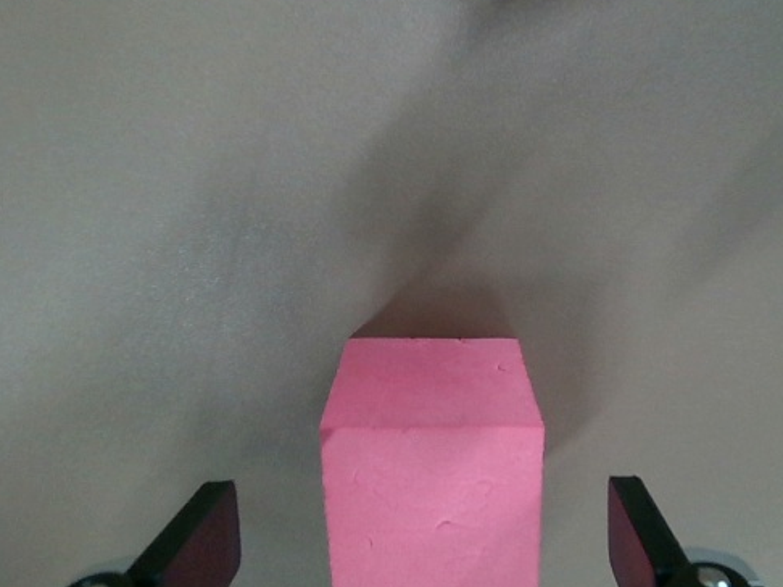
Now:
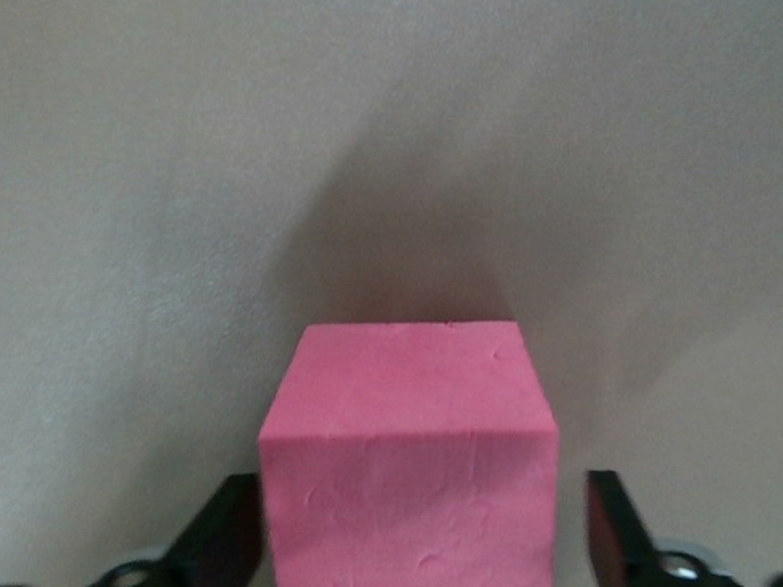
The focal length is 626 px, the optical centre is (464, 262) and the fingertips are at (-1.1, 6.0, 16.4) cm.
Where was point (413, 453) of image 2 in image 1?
[434, 442]
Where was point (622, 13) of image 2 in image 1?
[606, 96]
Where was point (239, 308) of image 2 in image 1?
[293, 323]
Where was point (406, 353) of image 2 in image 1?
[428, 364]
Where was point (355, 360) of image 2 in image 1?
[388, 368]
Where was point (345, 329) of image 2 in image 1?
[379, 343]
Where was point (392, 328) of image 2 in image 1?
[416, 342]
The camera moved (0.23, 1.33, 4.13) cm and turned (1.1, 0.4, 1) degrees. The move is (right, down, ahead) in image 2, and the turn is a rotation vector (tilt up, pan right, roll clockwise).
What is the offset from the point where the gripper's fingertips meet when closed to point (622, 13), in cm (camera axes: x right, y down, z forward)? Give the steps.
Same point in image 1: (606, 96)
Lens distortion: small
Without the rotation = (606, 96) rotated by (-1.1, -0.4, -1) degrees = (598, 107)
Disparity in y = 107 - 13 = 94 px
Pixels from centre = 107 - 262 = -155 px
Depth = (focal length × move down - pixels from centre × move ahead) / disparity = (626 × 1.33 - (-155) × 4.13) / 94 = (832.58 - (-640.15)) / 94 = 1472.73 / 94 = 15.7 cm
Right of the camera = (x - centre x) × depth / focal length = (622 - 464) × 15.7 / 626 = 4.0 cm
Down from the camera = (y - centre y) × depth / focal length = (13 - 262) × 15.7 / 626 = -6.2 cm
From the fingertips = (right, down, depth) - fingertips = (4.0, -6.2, 15.7) - (-1.1, 6.0, 16.4) = (5.1, -12.2, -0.7) cm
Between the fingers? no
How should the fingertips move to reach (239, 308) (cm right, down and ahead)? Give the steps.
Same point in image 1: (293, 323)
Lens distortion: small
Without the rotation = (293, 323) rotated by (-1.1, -0.4, -1) degrees = (289, 338)
Disparity in x = 289 - 239 = 50 px
Pixels from centre = 289 - 464 = -175 px
Depth = (focal length × move right - pixels from centre × move ahead) / disparity = (626 × 0.23 - (-175) × 4.13) / 50 = (143.98 - (-722.75)) / 50 = 866.73 / 50 = 17.3 cm
Right of the camera = (x - centre x) × depth / focal length = (239 - 464) × 17.3 / 626 = -6.2 cm
Down from the camera = (y - centre y) × depth / focal length = (308 - 262) × 17.3 / 626 = 1.3 cm
From the fingertips = (right, down, depth) - fingertips = (-6.2, 1.3, 17.3) - (-1.1, 6.0, 16.4) = (-5.1, -4.7, 0.9) cm
Between the fingers? no
